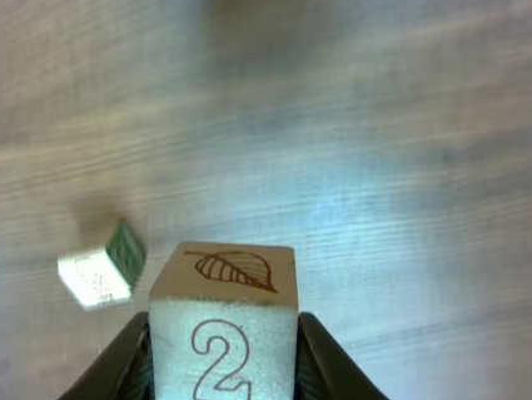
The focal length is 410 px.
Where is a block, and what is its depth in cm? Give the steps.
Position in the image: (222, 295)
Opposite edges: (150, 327), (296, 327)
Size in pixels = 296 - 150 = 146 px
Physical size: about 2.8 cm
Distance from the camera = focal length * physical size / size in pixels = 410 * 2.8 / 146 = 7.9 cm
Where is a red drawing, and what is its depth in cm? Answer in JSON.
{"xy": [235, 267], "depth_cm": 8.9}
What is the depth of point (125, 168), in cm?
20.6
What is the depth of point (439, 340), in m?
0.24
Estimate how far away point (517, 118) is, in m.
0.17
